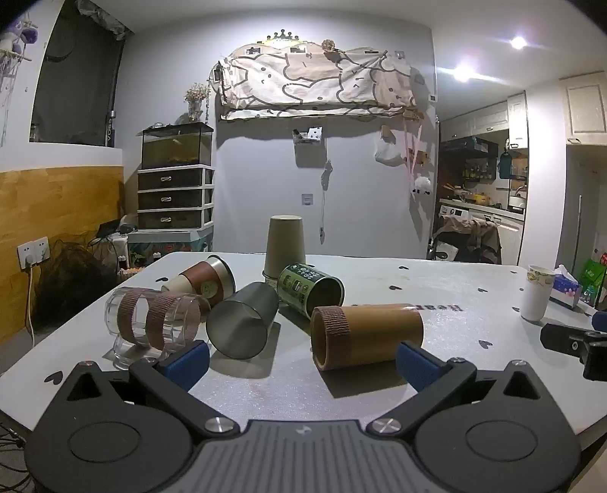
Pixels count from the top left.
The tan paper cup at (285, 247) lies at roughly 468 millimeters from the camera.
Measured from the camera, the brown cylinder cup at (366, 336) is 285 millimeters away.
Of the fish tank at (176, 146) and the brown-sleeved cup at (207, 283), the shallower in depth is the brown-sleeved cup.
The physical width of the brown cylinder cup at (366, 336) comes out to 65 millimeters.
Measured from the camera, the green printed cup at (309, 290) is 387 millimeters away.
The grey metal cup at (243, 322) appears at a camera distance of 307 millimeters.
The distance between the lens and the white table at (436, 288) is 568 millimeters.
